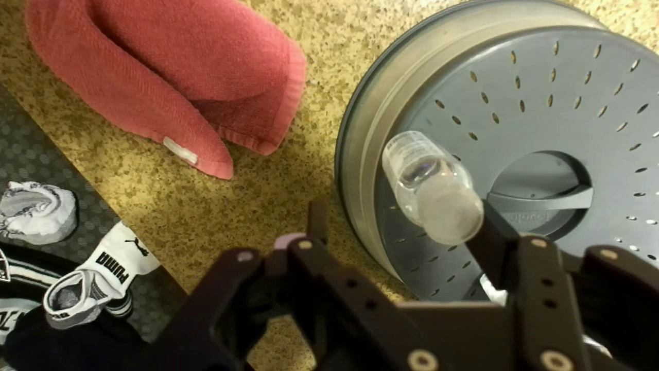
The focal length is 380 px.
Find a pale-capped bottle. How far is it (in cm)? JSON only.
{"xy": [427, 180], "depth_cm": 16.1}
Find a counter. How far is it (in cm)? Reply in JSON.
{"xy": [231, 216], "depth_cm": 34.1}
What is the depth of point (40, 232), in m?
0.49
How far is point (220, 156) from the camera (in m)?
0.30
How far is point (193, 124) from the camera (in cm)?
27.1
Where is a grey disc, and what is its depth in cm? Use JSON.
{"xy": [545, 128], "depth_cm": 23.1}
